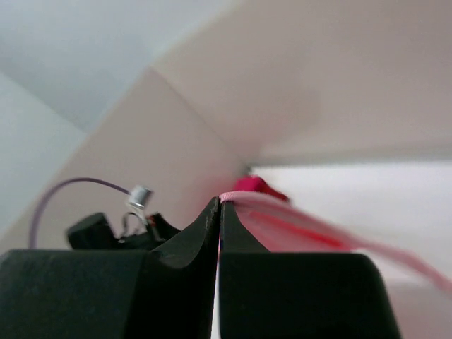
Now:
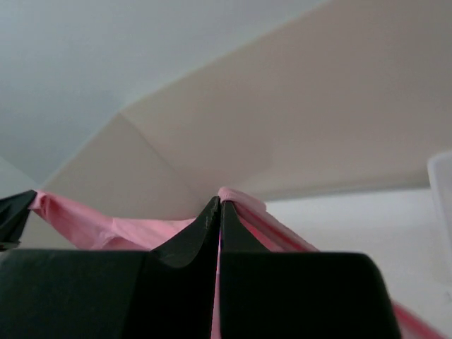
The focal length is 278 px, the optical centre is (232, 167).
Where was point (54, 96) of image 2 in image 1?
[85, 50]
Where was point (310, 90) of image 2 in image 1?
[380, 24]
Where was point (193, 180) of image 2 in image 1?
[233, 138]
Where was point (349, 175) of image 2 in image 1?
[424, 137]
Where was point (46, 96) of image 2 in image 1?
[78, 50]
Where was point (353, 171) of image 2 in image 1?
[430, 132]
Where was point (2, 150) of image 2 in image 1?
[53, 107]
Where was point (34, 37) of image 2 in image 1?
out of view
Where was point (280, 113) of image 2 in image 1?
[336, 58]
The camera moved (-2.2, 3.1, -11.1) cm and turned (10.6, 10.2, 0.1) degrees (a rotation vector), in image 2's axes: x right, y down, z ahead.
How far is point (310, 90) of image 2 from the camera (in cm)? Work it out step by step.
In image 1: (380, 24)
Lens distortion: small
Without the rotation = (380, 24) rotated by (-10.6, -10.2, -0.1) degrees = (314, 91)
Disparity in x = 314 - 310 = 4 px, too small to triangulate
Depth by eye ~ 67.5 cm
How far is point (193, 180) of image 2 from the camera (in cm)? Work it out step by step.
In image 1: (233, 138)
Lens distortion: small
Without the rotation = (233, 138) rotated by (-10.6, -10.2, -0.1) degrees = (183, 190)
Disparity in x = 183 - 193 = -10 px
Pixels from centre = 183 - 232 = -49 px
Depth = (focal length * move right - pixels from centre * move ahead) / disparity = (278 * (-2.2) - (-49) * (-11.1)) / (-10) = (-611.6 - 543.9) / (-10) = -1155.5 / (-10) = 115.5 cm
